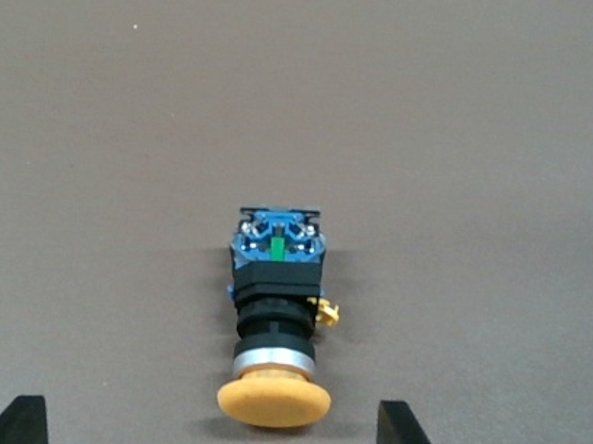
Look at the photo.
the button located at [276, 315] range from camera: 200 mm
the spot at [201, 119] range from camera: 289 mm
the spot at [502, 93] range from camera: 305 mm
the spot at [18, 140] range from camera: 277 mm
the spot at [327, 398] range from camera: 188 mm
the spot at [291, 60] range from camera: 315 mm
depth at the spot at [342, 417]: 209 mm
